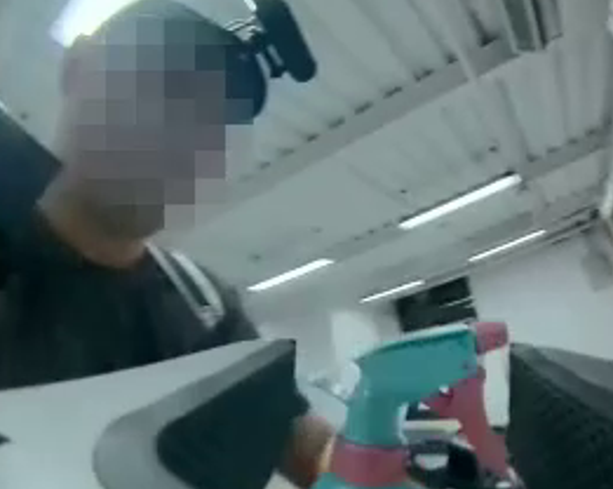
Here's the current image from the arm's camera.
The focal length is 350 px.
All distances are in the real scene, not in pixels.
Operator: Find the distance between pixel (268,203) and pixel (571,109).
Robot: 3.15 meters
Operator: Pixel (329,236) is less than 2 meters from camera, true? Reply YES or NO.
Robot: NO
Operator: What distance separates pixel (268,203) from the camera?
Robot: 3.67 meters
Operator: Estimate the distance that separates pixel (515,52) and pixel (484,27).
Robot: 0.27 meters
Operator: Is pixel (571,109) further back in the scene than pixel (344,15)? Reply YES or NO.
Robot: YES
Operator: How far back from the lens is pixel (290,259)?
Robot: 5.33 meters
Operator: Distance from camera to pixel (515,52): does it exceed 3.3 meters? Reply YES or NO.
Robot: NO
